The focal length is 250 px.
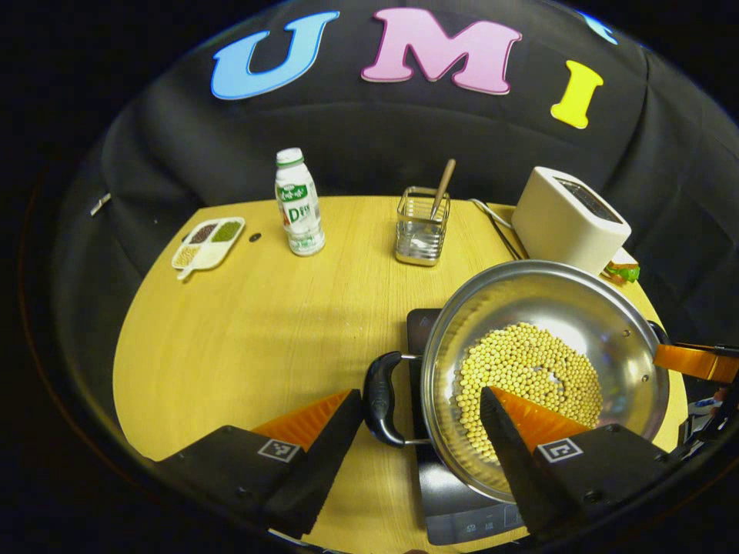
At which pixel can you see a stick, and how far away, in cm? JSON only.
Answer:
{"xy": [444, 184], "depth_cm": 35.7}

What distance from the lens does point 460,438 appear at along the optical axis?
0.158 metres

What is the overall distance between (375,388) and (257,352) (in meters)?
0.216

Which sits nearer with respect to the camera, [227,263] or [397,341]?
[397,341]

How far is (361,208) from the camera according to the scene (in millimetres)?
523

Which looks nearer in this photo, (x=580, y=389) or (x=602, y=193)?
(x=580, y=389)

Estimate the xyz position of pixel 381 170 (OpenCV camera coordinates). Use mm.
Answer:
(19, -301, 563)

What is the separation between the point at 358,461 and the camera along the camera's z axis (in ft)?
0.633

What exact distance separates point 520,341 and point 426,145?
20.77 inches

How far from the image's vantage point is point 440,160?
0.534 m

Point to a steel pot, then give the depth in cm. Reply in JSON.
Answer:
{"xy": [603, 323], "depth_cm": 18.4}

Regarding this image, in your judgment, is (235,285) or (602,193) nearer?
(235,285)

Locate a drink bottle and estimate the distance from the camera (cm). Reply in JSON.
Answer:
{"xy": [299, 204], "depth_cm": 34.4}

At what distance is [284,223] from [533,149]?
0.642 meters

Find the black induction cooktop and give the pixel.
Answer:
(457, 515)

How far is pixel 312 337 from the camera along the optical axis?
30.9 cm

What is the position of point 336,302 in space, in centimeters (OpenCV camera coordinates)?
(-4.8, 4.1, 34.7)

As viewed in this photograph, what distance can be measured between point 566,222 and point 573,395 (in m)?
0.272

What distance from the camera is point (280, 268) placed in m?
0.405

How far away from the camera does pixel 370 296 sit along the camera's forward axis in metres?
0.351

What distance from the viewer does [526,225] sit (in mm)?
384
